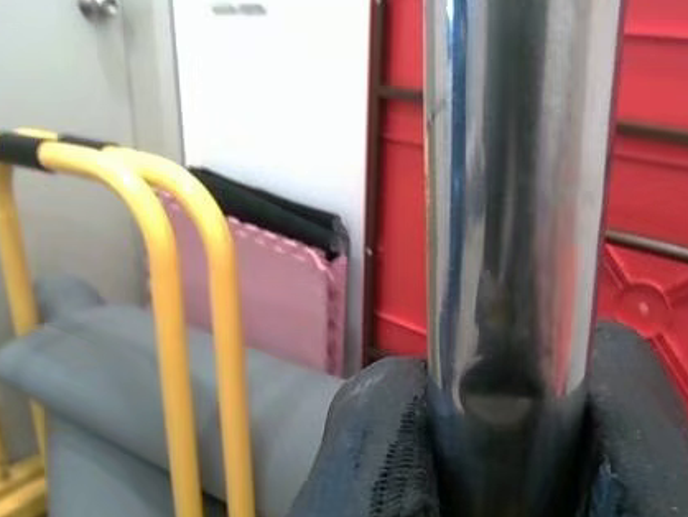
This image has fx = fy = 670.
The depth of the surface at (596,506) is 2.4 inches.
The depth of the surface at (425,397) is 2.9 inches.
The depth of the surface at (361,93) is 43.7 inches.
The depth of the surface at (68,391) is 45.5 inches.
